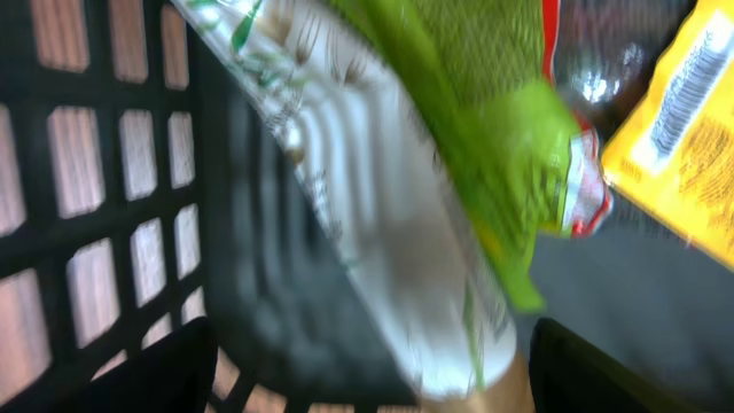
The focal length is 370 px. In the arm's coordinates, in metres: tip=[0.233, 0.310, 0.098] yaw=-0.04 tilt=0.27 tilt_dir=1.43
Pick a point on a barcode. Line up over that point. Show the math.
Barcode: at (707, 61)
Where the gripper would land: (362, 248)
Offset right in the picture ≈ 0.109 m
Offset up in the picture ≈ 0.075 m
Picture right, in the arm's axes = (cos(yaw), sin(yaw)) = (cos(-0.04), sin(-0.04)) = (0.999, -0.040)
Picture up, in the arm's axes = (-sin(yaw), cos(yaw)) = (0.040, 0.999)
Move = offset right × picture right + offset up × picture up = 0.109 × (0.999, -0.040) + 0.075 × (0.040, 0.999) = (0.112, 0.071) m
Target = tip + move = (0.233, 0.310) + (0.112, 0.071) = (0.345, 0.381) m
Distance to move = √(0.112² + 0.071²) = 0.133 m
Lined up already (within 0.02 m)? 0.133 ≥ 0.02, so no
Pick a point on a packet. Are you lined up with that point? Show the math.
Packet: at (669, 154)
Where the gripper would land: (362, 248)
Offset right in the picture ≈ 0.099 m
Offset up in the picture ≈ 0.046 m
Picture right, in the arm's axes = (cos(yaw), sin(yaw)) = (cos(-0.04), sin(-0.04)) = (0.999, -0.040)
Picture up, in the arm's axes = (-sin(yaw), cos(yaw)) = (0.040, 0.999)
Move = offset right × picture right + offset up × picture up = 0.099 × (0.999, -0.040) + 0.046 × (0.040, 0.999) = (0.101, 0.042) m
Target = tip + move = (0.233, 0.310) + (0.101, 0.042) = (0.334, 0.352) m
Distance to move = √(0.101² + 0.042²) = 0.109 m
Lined up (within 0.02 m)? 0.109 ≥ 0.02, so no
